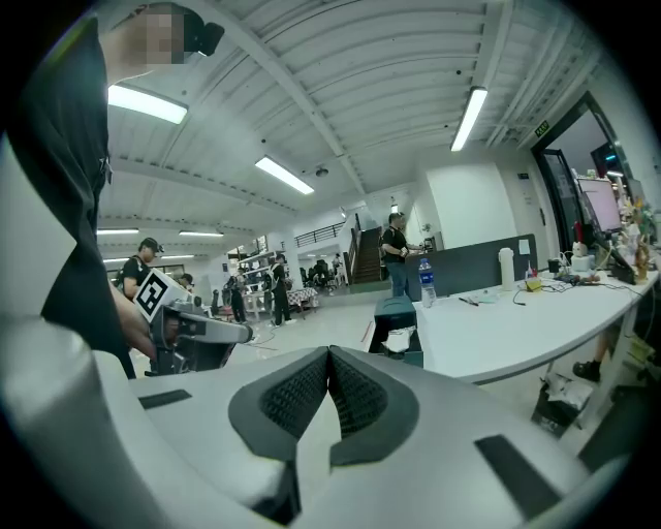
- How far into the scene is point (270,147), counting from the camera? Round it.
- 179cm
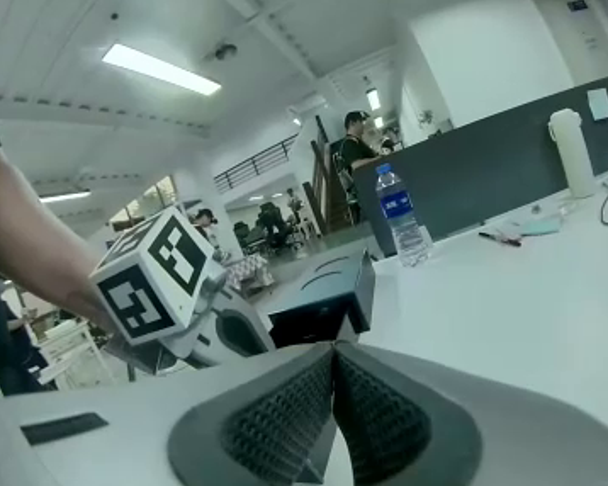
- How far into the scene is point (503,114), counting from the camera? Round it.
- 44cm
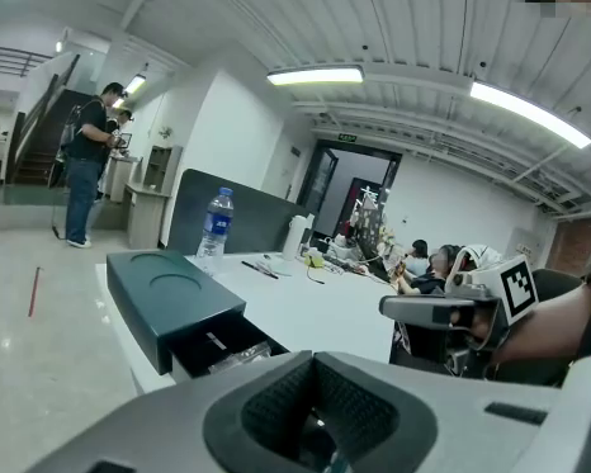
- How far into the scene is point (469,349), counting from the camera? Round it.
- 15cm
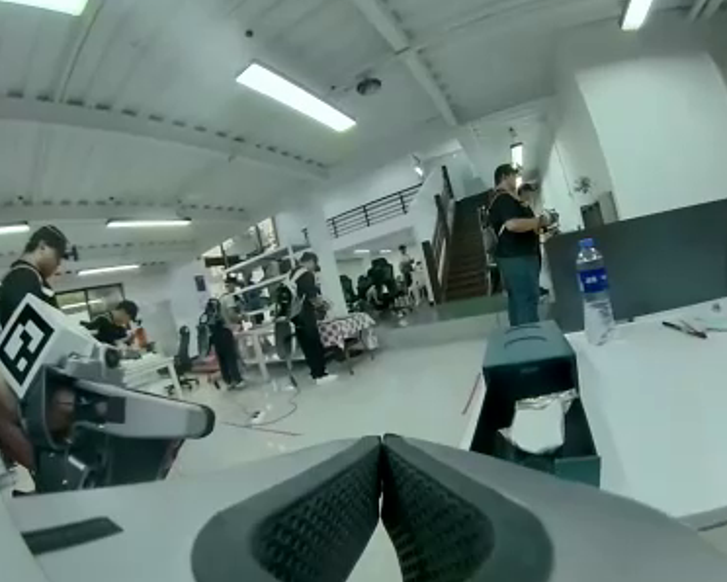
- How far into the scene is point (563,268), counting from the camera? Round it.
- 61cm
